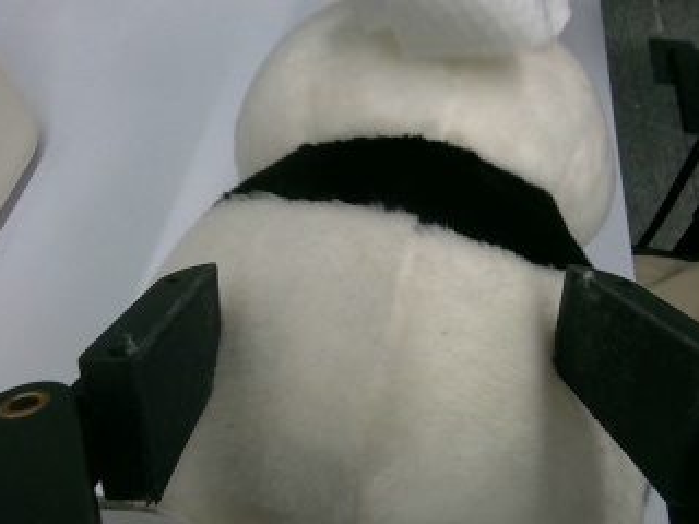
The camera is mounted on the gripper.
**Which one is closer up, the spot at pixel x=359, y=282 or the spot at pixel x=669, y=97?**
The spot at pixel x=359, y=282

**What depth would a depth sensor at the camera report for the spot at pixel x=461, y=300?**
10.7 cm

**Depth-wise, which is further back, the spot at pixel x=129, y=354 or the spot at pixel x=326, y=258?**
The spot at pixel x=326, y=258

